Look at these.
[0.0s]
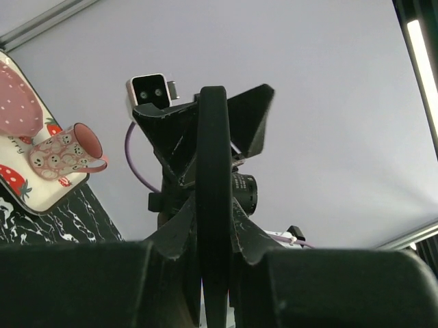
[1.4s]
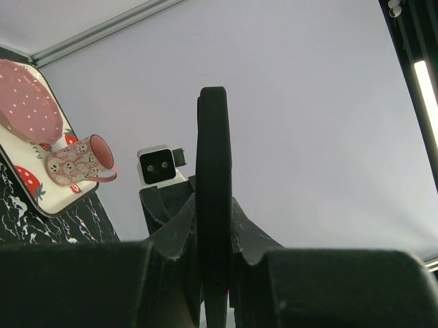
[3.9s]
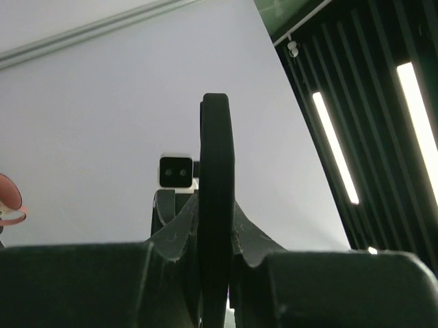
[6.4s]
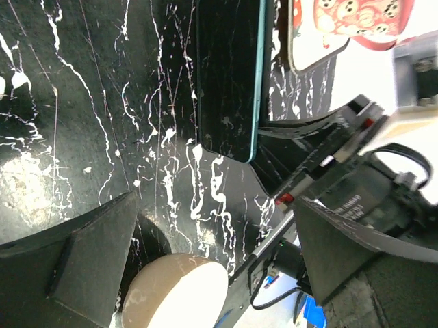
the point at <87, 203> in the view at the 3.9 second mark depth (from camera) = 76 cm
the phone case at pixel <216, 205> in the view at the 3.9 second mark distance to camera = 9 cm
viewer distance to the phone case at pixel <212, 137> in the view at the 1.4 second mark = 10 cm
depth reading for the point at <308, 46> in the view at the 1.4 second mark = 75 cm
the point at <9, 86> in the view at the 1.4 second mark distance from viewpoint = 56 cm
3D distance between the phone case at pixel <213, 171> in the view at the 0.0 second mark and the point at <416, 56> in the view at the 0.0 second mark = 272 cm
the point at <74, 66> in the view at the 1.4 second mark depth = 77 cm
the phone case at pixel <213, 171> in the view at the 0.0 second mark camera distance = 9 cm
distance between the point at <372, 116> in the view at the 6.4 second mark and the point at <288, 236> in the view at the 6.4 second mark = 45 cm
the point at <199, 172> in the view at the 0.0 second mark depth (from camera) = 9 cm
